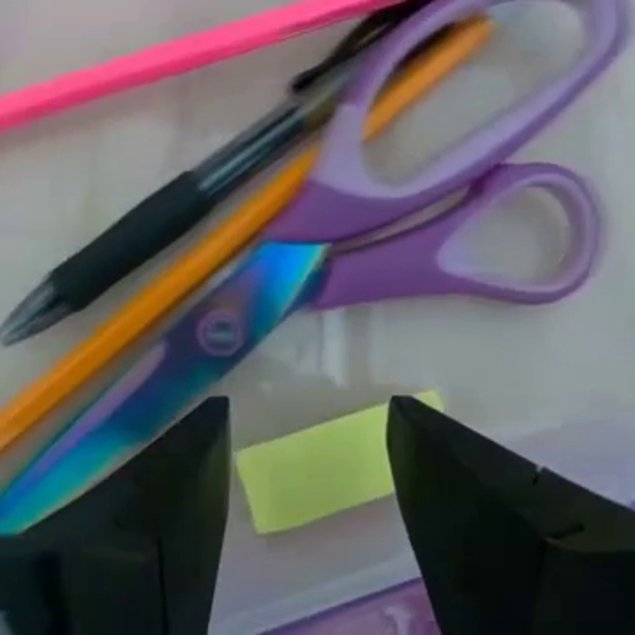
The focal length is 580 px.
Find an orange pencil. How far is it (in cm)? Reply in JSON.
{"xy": [150, 306], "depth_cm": 12.1}
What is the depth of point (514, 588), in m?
0.064
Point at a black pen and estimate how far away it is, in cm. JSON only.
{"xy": [163, 219], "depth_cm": 12.3}
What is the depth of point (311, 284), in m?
0.123
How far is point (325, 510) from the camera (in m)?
0.126
